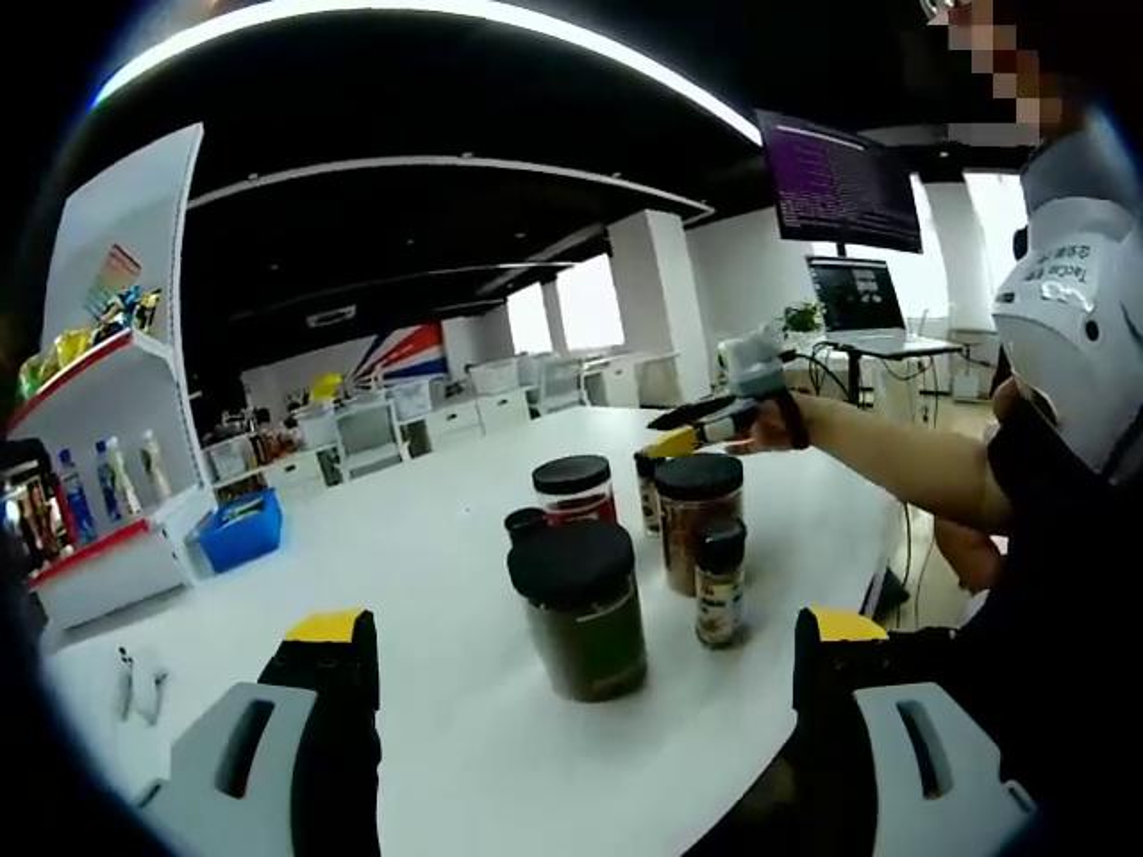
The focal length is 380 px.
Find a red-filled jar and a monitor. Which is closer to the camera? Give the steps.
Red-filled jar: pixel (574, 486), depth ≈ 36.9 cm
Monitor: pixel (843, 188), depth ≈ 66.4 cm
Comparison: 36.9 < 66.4
Answer: red-filled jar
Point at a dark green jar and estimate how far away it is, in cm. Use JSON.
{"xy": [574, 572], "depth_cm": 21.5}
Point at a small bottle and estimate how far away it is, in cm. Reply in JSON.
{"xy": [720, 581], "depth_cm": 24.5}
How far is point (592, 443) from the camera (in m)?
0.946
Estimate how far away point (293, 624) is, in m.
0.334
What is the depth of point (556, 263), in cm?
531.6
